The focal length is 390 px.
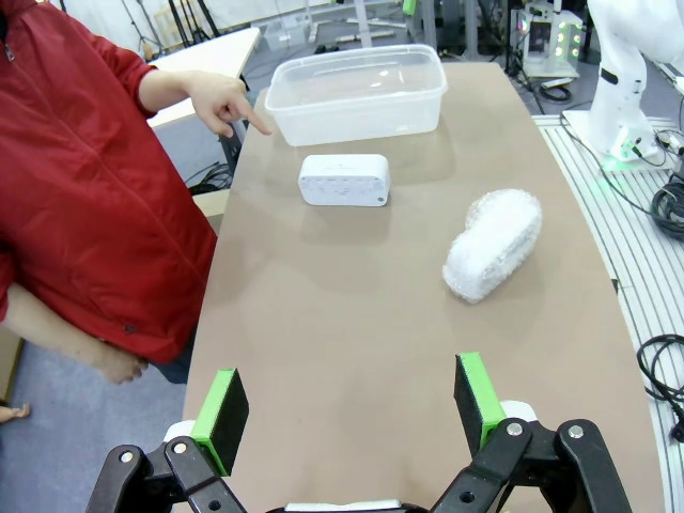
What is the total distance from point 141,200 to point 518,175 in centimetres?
60.8

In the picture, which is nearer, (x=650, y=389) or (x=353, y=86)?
(x=650, y=389)

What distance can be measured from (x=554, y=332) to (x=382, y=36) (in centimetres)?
332.7

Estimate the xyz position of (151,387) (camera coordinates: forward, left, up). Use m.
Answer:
(1.457, 0.820, -0.530)

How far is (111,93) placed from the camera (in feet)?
1.623

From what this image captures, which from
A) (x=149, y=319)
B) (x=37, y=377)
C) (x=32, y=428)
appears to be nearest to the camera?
(x=149, y=319)

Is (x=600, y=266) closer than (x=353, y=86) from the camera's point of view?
Yes

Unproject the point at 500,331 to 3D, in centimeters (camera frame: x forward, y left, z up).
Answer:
(45.7, -19.6, -8.7)

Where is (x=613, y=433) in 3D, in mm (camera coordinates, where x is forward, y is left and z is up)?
(351, -320, -203)

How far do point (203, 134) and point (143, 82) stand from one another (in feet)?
6.945

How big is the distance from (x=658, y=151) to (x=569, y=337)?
0.708m

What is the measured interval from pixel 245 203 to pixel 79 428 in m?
1.524

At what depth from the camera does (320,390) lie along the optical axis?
1.489 feet

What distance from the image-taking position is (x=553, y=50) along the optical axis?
6.916 feet

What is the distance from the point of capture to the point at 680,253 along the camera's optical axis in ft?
1.943

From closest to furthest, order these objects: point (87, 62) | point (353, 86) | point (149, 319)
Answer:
point (87, 62)
point (149, 319)
point (353, 86)

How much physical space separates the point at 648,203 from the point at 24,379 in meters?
2.721

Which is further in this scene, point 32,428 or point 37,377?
point 37,377

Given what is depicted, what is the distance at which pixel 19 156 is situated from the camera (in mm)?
356

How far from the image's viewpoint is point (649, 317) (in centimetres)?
54.0

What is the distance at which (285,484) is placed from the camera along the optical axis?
0.392 metres

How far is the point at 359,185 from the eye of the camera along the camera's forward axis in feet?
1.869

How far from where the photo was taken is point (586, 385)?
1.289 ft
